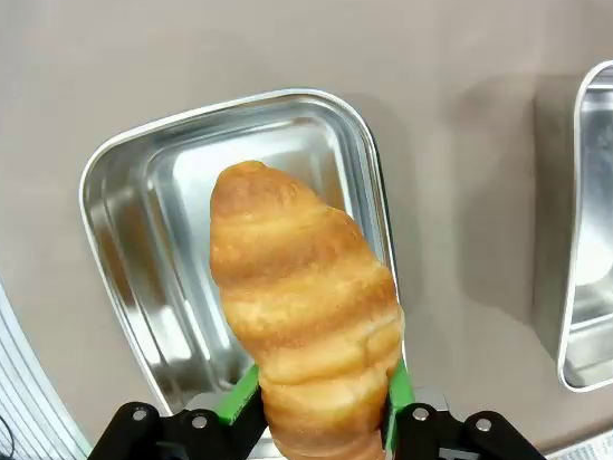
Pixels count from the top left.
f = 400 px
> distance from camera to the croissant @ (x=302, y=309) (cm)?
10.5 centimeters
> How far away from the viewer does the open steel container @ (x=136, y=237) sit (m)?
0.198 meters
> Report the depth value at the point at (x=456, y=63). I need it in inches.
7.4 inches
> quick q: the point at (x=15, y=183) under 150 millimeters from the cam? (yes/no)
no
